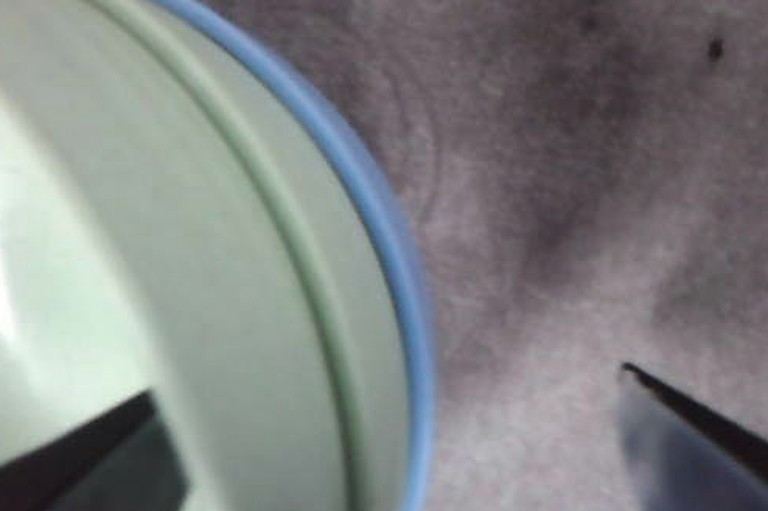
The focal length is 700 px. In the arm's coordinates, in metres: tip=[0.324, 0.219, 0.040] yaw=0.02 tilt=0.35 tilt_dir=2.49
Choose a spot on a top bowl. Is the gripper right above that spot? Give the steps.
Top bowl: at (61, 263)
Going straight down, the gripper lands at: (412, 381)
Offset right in the image ~ -0.084 m
Offset up in the image ~ 0.017 m
Image right, in the arm's axes = (cos(yaw), sin(yaw)) = (cos(0.02), sin(0.02)) = (1.000, 0.020)
Image up, in the arm's axes = (-sin(yaw), cos(yaw)) = (-0.020, 1.000)
Move = offset right * image right + offset up * image up = -0.084 * (1.000, 0.020) + 0.017 * (-0.020, 1.000) = (-0.084, 0.015) m
Goal = tip + move = (0.324, 0.219) + (-0.084, 0.015) = (0.240, 0.234) m
Length of the move = sqrt((-0.084)**2 + 0.015**2) = 0.085 m
Lined up (within 0.02 m)? 0.085 >= 0.02, so no
